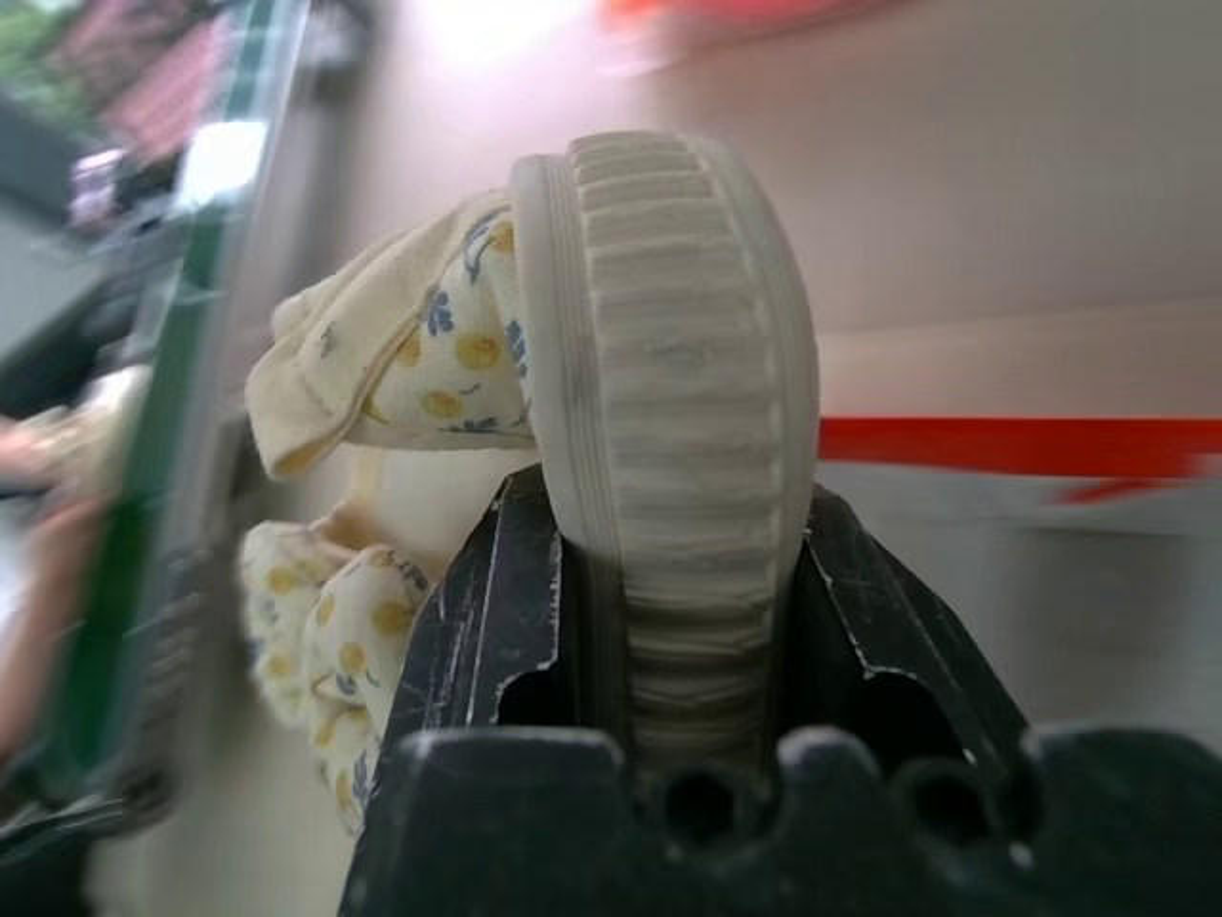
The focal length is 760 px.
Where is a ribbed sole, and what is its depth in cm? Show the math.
Pixel: (669, 314)
Edge pixels: (543, 460), (815, 436)
Apparent span = √((815 - 543)² + (460 - 436)²) = 273 px
Physical span ≈ 2.4 cm
Depth = focal length × physical span / apparent span = 760 × 2.4 / 273 = 6.7 cm
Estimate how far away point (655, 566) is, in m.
0.067
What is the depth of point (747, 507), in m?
0.064
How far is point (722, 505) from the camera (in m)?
0.064
